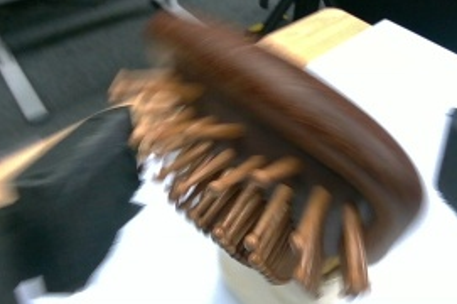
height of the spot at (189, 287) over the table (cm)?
0.0
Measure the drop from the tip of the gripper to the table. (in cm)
19.6
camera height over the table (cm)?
27.2
